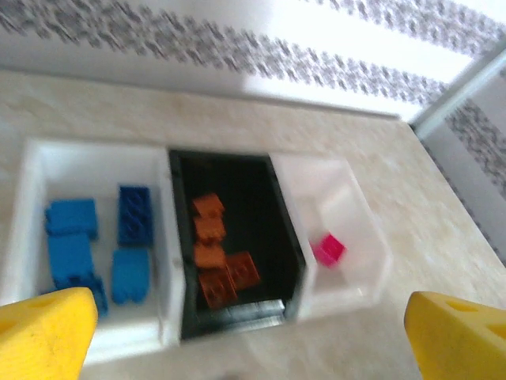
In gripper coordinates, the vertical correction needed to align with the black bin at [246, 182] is 84mm down.
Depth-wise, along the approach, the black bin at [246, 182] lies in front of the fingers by 279mm.
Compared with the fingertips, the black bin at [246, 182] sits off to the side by 5mm left.
